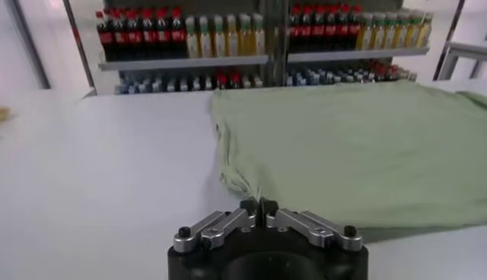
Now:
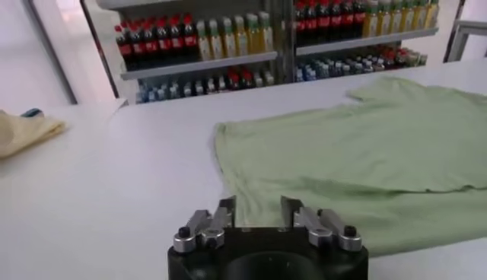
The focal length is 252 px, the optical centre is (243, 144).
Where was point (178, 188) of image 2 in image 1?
[129, 201]
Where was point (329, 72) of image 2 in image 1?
[320, 82]
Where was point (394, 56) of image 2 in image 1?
[385, 72]
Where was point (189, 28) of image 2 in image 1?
[178, 22]
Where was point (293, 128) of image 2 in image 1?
[279, 136]
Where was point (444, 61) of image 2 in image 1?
[434, 79]
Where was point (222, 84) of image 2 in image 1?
[208, 85]
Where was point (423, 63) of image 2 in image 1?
[413, 80]
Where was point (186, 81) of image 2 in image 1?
[171, 77]
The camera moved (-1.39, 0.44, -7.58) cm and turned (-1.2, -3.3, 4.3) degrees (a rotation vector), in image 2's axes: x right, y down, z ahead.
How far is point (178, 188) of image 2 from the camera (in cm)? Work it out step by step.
In image 1: (129, 201)
Lens distortion: small
Without the rotation = (129, 201) rotated by (1.2, 3.3, -4.3) degrees = (151, 202)
Parallax in x = 151 - 178 = -27 px
Pixels from centre = 151 - 243 = -92 px
Depth = (focal length * move right - pixels from centre * move ahead) / parallax = (252 * (-1.39) - (-92) * (-7.58)) / (-27) = (-350.28 - 697.36) / (-27) = -1047.64 / (-27) = 38.8 cm
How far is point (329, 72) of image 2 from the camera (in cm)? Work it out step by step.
In image 1: (320, 82)
Lens distortion: small
Without the rotation = (320, 82) rotated by (1.2, 3.3, -4.3) degrees = (331, 69)
Parallax in y = 69 - 72 = -3 px, too small to triangulate
Depth by eye ≈ 156.5 cm
